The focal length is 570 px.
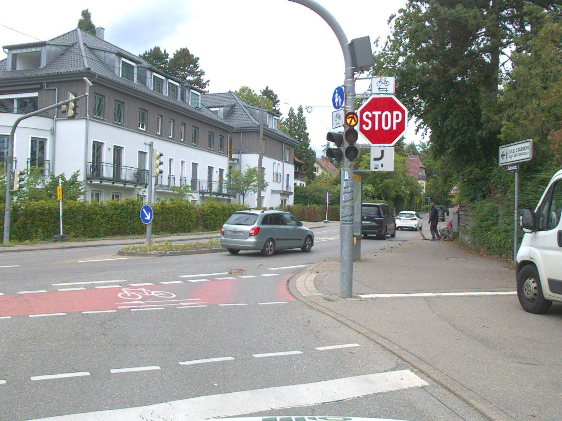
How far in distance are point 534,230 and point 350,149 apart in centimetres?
324

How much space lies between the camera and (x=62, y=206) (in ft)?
90.9

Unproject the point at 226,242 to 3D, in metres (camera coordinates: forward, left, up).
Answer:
(18.20, 1.77, -0.98)

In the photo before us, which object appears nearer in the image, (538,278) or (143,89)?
(538,278)

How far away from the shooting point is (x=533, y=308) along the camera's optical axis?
29.2ft

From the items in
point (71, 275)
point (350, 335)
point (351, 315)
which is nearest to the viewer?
point (350, 335)

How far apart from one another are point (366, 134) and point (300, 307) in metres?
3.26

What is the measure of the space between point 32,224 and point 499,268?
21.8 metres

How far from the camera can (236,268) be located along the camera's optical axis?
1447cm

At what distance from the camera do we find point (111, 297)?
31.7 ft

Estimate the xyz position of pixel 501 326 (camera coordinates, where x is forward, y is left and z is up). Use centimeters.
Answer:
(761, -294, -148)

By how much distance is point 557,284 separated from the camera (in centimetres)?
814

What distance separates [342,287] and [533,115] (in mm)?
7212

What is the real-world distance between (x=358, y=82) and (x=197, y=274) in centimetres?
579

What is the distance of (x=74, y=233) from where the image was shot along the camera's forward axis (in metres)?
28.9

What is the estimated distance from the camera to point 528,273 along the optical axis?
29.6 ft

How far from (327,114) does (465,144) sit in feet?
40.2

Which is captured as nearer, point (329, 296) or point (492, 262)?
point (329, 296)

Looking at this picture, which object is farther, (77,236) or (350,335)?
(77,236)

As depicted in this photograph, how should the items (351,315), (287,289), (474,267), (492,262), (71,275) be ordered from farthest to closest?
(492,262) → (474,267) → (71,275) → (287,289) → (351,315)

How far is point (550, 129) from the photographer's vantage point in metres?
14.6

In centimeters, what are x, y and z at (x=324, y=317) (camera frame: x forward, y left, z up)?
(820, -63, -147)

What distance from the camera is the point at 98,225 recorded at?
30.0 m
